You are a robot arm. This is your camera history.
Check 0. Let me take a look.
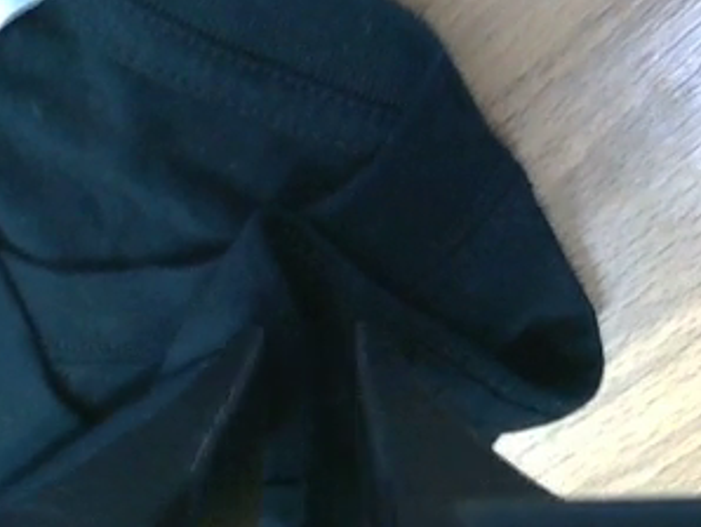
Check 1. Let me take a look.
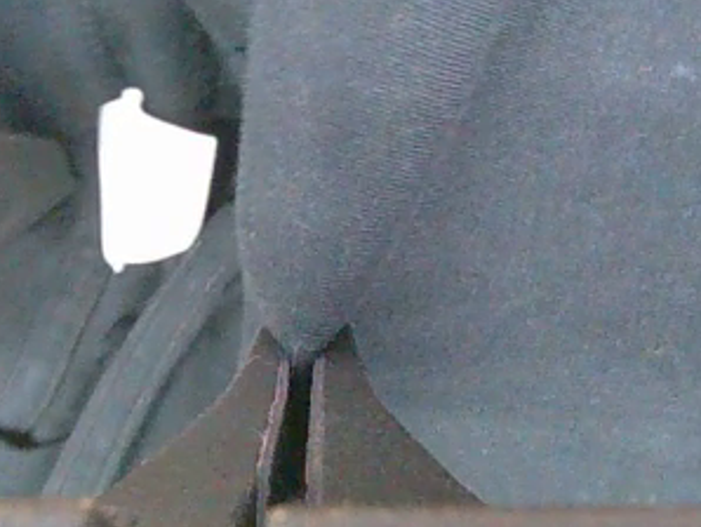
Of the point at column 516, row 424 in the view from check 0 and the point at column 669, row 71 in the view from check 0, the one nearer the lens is the point at column 669, row 71 in the view from check 0.
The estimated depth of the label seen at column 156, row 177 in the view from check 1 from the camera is 0.182 m.
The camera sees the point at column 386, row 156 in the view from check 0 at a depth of 0.143 m.
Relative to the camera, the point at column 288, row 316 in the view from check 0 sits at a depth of 0.154 m.
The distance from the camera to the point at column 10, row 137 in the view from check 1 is 0.168 m.
